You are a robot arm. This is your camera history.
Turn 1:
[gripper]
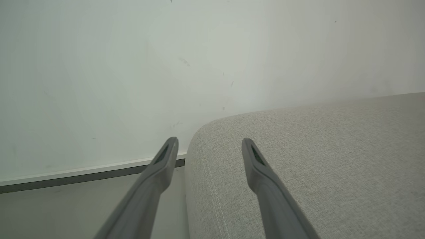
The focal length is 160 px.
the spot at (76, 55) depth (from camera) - 43.2 cm.
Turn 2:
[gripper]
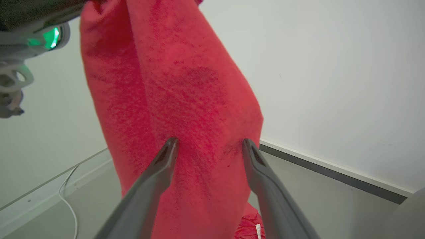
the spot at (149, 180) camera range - 7.3 cm.
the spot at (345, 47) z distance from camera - 44.1 cm.
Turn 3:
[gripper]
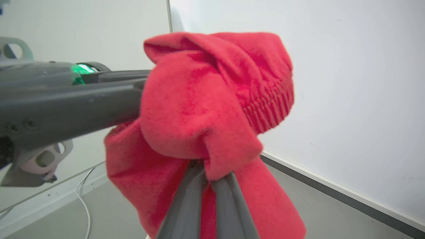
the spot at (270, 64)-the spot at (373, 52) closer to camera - The spot at (270, 64).
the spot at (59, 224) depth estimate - 58.1 cm.
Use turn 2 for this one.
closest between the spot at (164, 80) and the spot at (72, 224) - The spot at (164, 80).
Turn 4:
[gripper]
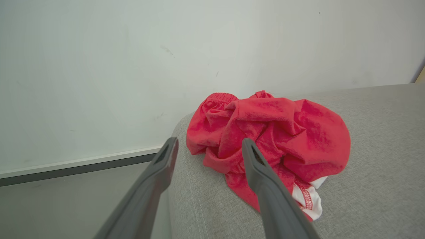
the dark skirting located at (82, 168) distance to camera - 61.9 cm.
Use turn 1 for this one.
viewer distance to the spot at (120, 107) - 53.3 cm.
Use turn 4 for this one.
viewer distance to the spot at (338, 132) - 16.5 cm.
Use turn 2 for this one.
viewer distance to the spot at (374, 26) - 38.2 cm.
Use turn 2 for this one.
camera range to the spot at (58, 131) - 56.7 cm.
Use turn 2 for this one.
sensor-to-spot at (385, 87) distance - 42.5 cm.
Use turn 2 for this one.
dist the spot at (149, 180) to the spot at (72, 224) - 74.2 cm.
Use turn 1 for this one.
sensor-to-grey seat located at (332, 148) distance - 23.1 cm.
